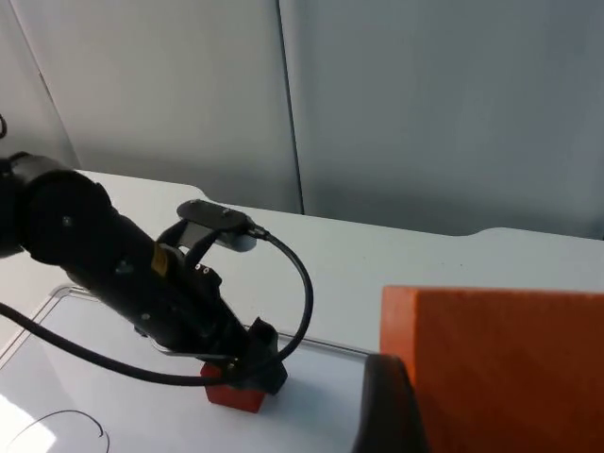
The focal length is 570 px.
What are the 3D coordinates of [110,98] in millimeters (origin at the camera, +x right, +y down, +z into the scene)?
(-275, -209, 838)

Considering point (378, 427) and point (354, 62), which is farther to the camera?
point (354, 62)

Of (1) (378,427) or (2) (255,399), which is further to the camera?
(2) (255,399)

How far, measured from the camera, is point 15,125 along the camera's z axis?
3.121ft

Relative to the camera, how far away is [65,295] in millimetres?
685

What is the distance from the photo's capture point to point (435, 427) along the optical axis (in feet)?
0.33

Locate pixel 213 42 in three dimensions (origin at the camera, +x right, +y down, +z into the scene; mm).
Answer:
(-108, -247, 713)

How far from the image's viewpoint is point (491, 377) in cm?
10.2

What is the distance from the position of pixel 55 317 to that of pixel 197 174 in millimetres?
317

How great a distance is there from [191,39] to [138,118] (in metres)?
0.18

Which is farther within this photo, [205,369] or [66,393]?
[66,393]

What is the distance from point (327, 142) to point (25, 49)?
0.46 meters

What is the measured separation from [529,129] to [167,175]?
534 millimetres

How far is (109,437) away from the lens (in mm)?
537

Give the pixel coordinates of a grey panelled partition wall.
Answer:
(425,112)

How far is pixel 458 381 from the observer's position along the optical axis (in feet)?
0.34

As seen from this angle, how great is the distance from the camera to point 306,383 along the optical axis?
566mm

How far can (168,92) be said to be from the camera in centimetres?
79.2
